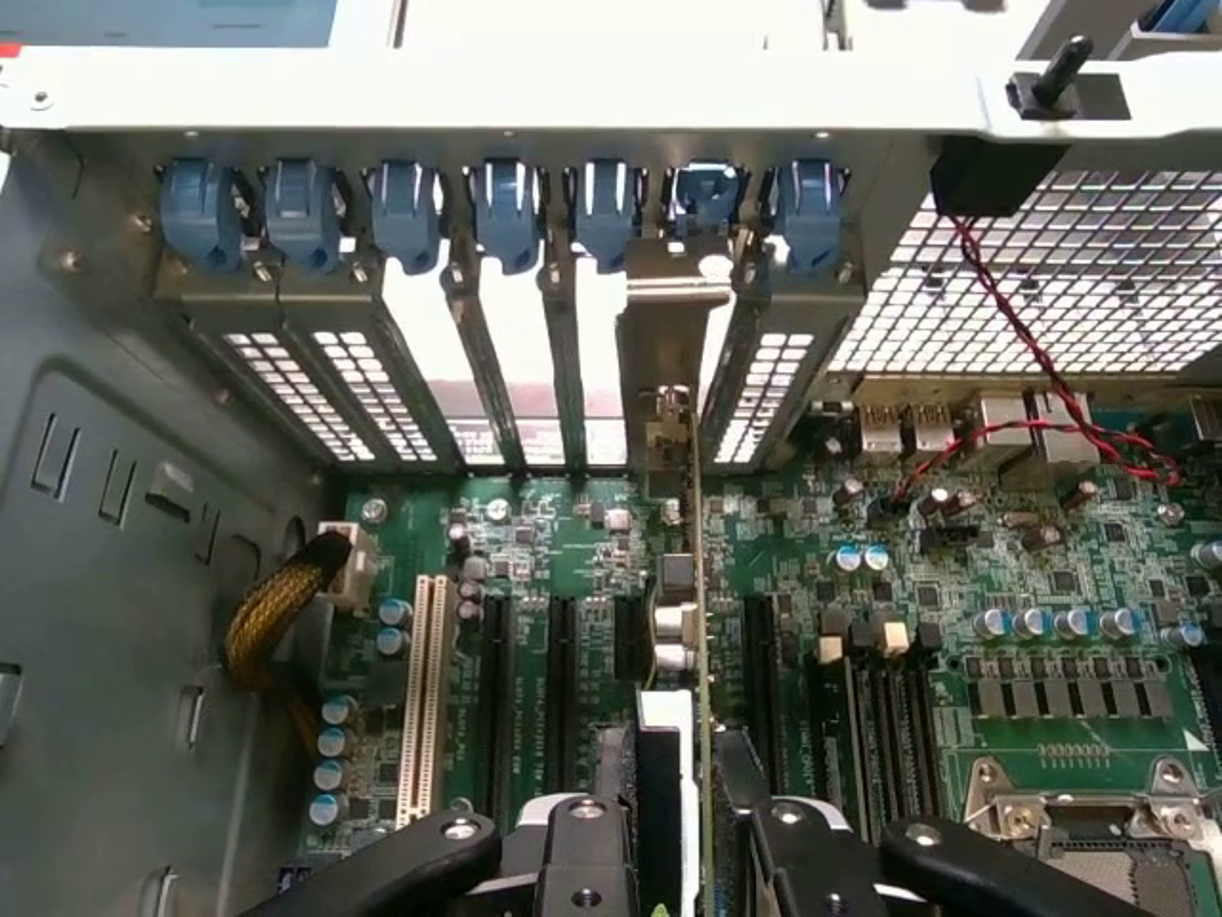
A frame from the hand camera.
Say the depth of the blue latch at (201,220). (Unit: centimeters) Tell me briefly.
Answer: Along the camera's viewing axis, the blue latch at (201,220) is 14.5 centimeters out.
